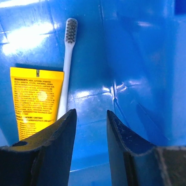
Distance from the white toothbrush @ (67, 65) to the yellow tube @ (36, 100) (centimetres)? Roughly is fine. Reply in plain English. Estimated: 5 centimetres.
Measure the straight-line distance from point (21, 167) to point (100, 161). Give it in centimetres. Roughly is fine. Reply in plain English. Just about 19 centimetres.
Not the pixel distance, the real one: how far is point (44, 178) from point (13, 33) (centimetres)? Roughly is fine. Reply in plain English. I'd say 13 centimetres.
